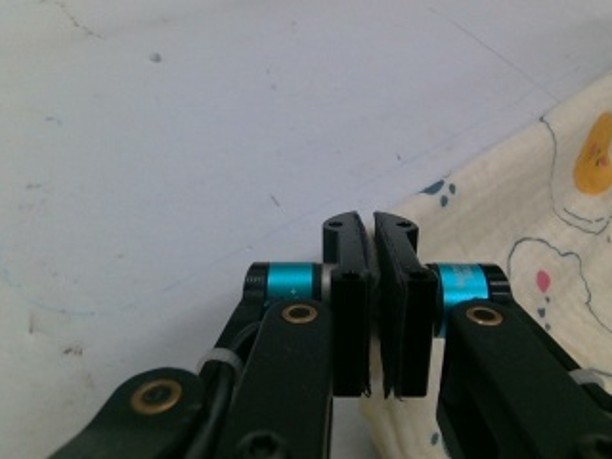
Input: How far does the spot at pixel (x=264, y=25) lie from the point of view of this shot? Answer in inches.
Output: 9.4 in or so.
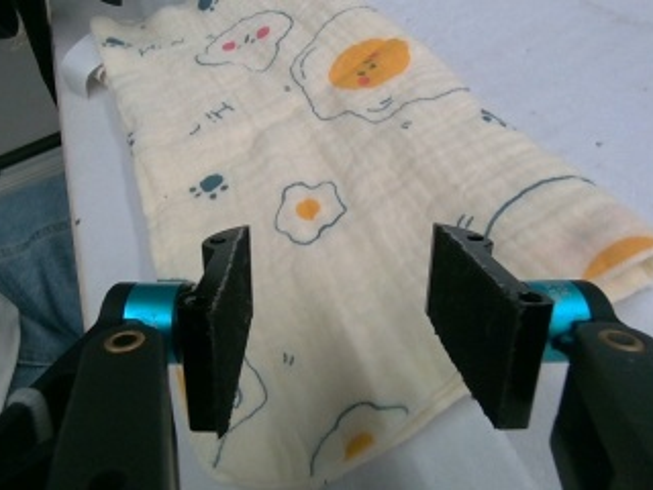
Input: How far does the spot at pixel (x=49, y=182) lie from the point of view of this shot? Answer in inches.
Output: 13.4 in or so.
